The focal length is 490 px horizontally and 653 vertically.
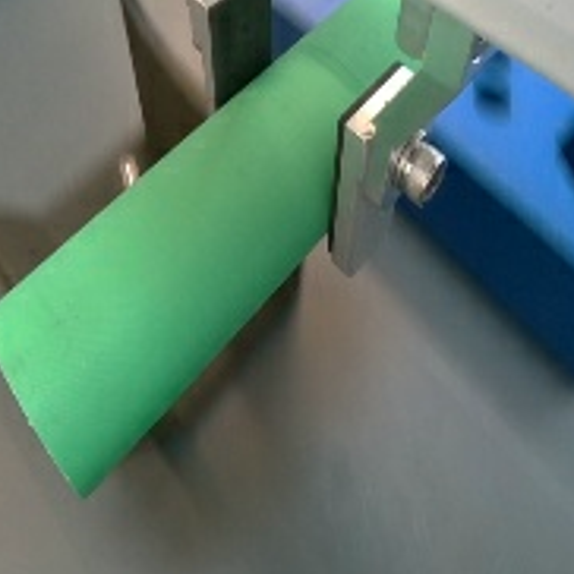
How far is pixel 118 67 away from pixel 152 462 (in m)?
0.198

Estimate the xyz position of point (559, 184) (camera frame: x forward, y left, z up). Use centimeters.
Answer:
(22.1, -12.2, 3.4)

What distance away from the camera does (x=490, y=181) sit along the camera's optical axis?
22.1 cm

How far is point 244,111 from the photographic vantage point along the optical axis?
0.136 m

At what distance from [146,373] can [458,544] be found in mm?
152

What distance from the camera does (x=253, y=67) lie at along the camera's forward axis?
0.507ft

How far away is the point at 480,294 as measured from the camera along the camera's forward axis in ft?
0.837

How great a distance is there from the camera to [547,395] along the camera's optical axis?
0.768ft

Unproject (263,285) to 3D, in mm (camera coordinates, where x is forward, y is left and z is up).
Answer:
(135, 7, 0)

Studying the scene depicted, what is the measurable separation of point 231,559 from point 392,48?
15.5 cm

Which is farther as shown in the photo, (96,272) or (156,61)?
(156,61)

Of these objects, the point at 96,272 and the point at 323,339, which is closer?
the point at 96,272

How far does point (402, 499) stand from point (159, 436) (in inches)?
4.22

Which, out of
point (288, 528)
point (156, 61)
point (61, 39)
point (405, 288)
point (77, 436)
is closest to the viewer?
point (77, 436)

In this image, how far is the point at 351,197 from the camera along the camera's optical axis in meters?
0.126

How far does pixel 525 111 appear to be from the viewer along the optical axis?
0.786 feet

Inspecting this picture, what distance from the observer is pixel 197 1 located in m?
0.137

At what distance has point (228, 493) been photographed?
0.209 m

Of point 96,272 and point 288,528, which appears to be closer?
point 96,272

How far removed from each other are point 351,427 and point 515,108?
0.460 ft

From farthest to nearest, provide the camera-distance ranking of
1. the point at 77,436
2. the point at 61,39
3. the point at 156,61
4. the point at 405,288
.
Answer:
the point at 61,39, the point at 405,288, the point at 156,61, the point at 77,436

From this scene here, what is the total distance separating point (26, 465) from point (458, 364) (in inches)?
7.86

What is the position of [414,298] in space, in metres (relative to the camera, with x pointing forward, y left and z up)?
(0.253, -0.065, -0.004)
